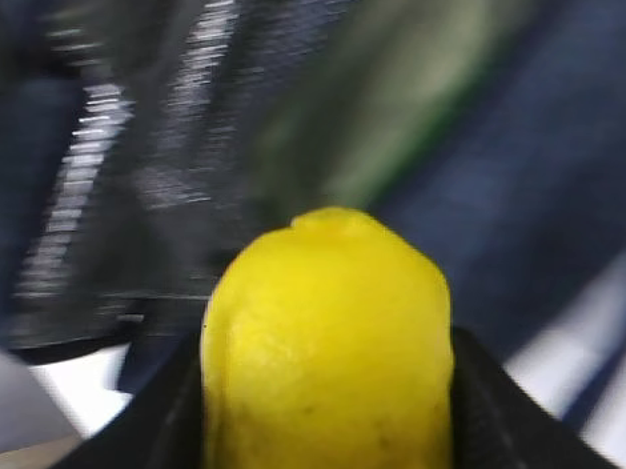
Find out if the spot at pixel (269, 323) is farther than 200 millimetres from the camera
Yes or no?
No

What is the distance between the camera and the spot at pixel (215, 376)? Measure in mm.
Roughly 99 millimetres.

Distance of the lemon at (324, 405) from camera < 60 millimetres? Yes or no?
No

